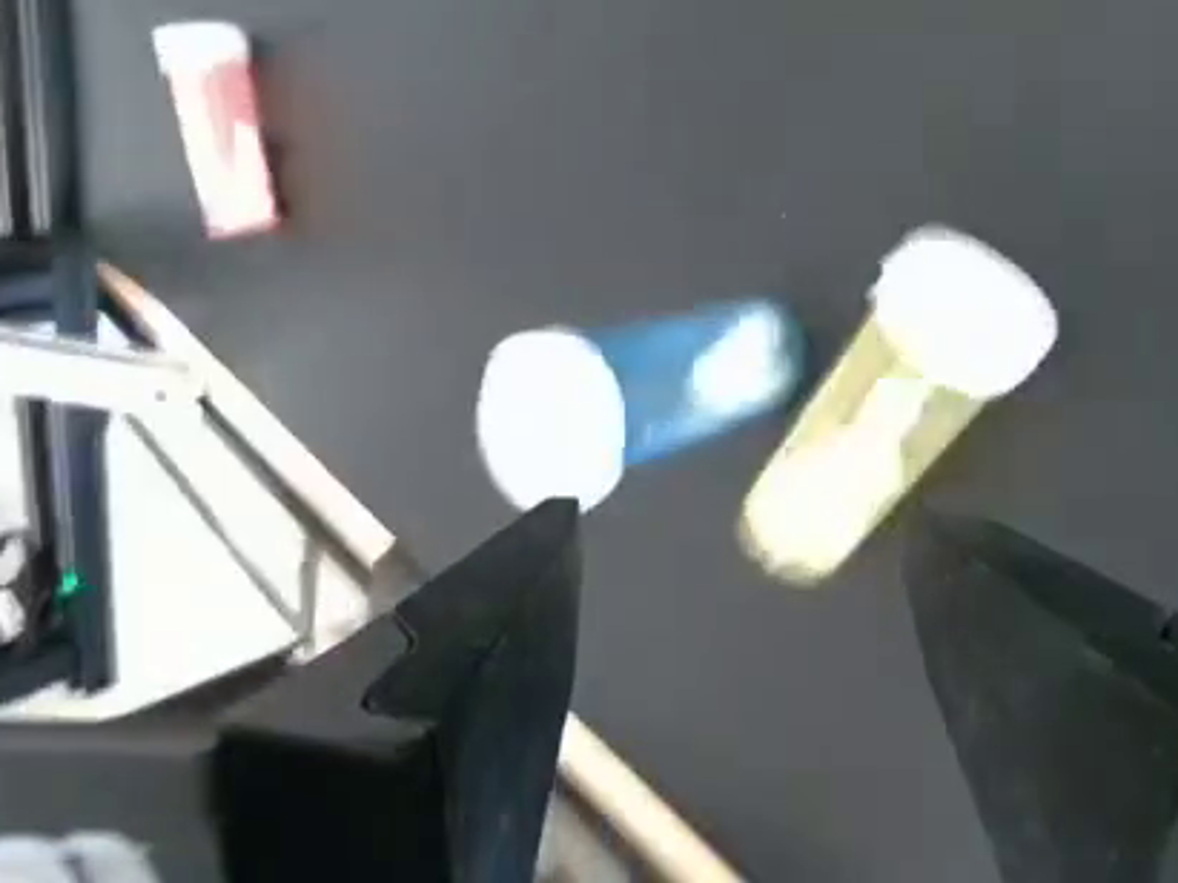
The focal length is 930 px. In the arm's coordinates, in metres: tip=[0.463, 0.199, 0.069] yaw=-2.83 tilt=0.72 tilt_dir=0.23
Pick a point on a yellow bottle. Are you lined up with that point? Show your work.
Yellow bottle: pixel (955, 333)
Going straight down, the gripper lands at: (942, 412)
Offset right in the picture ~ 0.000 m
Offset up in the picture ~ 0.013 m
Picture right, in the arm's axes = (cos(yaw), sin(yaw)) = (cos(-2.83), sin(-2.83)) = (-0.952, -0.307)
Picture up, in the arm's axes = (-sin(yaw), cos(yaw)) = (0.307, -0.952)
Move = offset right * picture right + offset up * picture up = 0.000 * (-0.952, -0.307) + 0.013 * (0.307, -0.952) = (0.004, -0.012) m
New position = tip + move = (0.463, 0.199) + (0.004, -0.012) = (0.467, 0.187) m
Distance to move = sqrt(0.004**2 + (-0.012)**2) = 0.013 m
Lined up (within 0.02 m)? 0.013 < 0.02, so yes
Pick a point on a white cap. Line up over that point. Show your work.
White cap: pixel (548, 399)
Going straight down, the gripper lands at: (942, 412)
Offset right in the picture ~ -0.050 m
Offset up in the picture ~ 0.001 m
Picture right, in the arm's axes = (cos(yaw), sin(yaw)) = (cos(-2.83), sin(-2.83)) = (-0.952, -0.307)
Picture up, in the arm's axes = (-sin(yaw), cos(yaw)) = (0.307, -0.952)
Move = offset right * picture right + offset up * picture up = -0.050 * (-0.952, -0.307) + 0.001 * (0.307, -0.952) = (0.048, 0.014) m
New position = tip + move = (0.463, 0.199) + (0.048, 0.014) = (0.511, 0.213) m
Distance to move = sqrt(0.048**2 + 0.014**2) = 0.050 m
Already lined up (within 0.02 m)? 0.050 >= 0.02, so no
